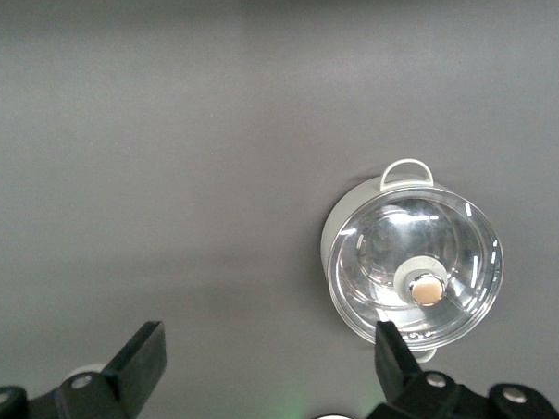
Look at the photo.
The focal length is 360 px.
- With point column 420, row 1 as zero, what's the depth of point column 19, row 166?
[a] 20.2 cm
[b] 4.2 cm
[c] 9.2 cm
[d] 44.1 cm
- [c] 9.2 cm
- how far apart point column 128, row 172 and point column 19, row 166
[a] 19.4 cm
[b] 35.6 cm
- [a] 19.4 cm
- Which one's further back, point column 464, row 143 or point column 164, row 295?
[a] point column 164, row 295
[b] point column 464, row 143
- [a] point column 164, row 295
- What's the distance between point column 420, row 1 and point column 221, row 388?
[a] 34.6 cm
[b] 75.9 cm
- [b] 75.9 cm
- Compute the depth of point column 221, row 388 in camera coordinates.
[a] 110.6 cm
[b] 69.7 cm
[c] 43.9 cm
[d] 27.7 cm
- [b] 69.7 cm
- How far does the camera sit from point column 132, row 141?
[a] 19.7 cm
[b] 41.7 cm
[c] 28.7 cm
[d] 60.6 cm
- [d] 60.6 cm
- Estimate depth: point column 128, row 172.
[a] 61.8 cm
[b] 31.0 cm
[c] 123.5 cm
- [a] 61.8 cm
